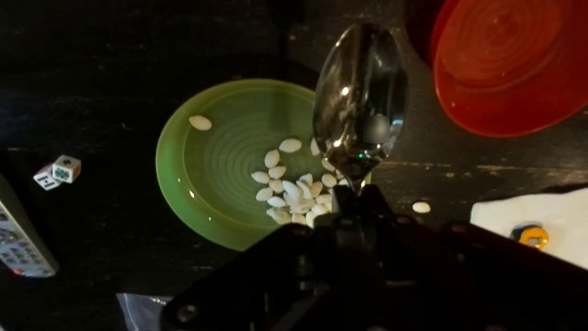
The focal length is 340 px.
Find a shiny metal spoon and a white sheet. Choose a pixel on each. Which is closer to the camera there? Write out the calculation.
Shiny metal spoon: pixel (360, 92), depth ≈ 14.6 cm
White sheet: pixel (542, 208), depth ≈ 33.5 cm
Comparison: 14.6 < 33.5
Closer: shiny metal spoon
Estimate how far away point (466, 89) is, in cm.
26.2
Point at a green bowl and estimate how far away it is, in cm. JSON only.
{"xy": [172, 184], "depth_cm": 30.3}
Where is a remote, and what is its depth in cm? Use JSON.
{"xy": [20, 234], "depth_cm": 34.3}
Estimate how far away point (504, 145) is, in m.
0.30
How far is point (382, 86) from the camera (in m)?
0.14
